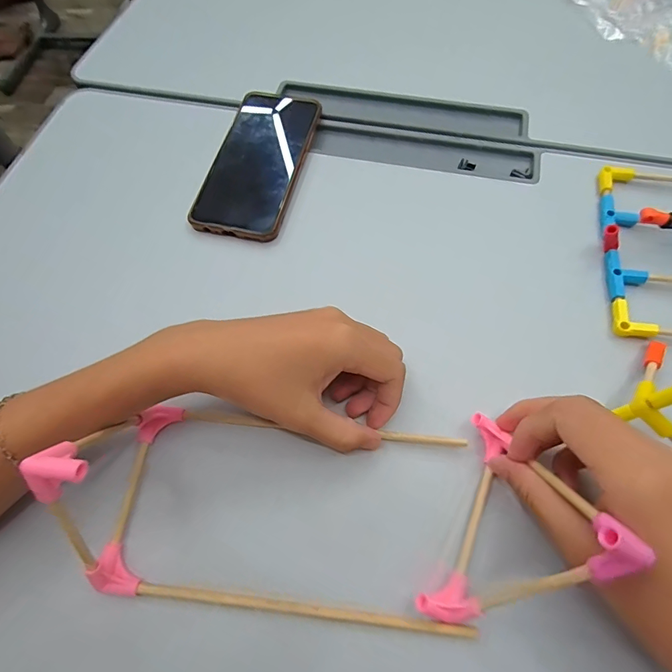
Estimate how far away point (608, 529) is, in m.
0.208
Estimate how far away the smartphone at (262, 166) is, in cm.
36.6
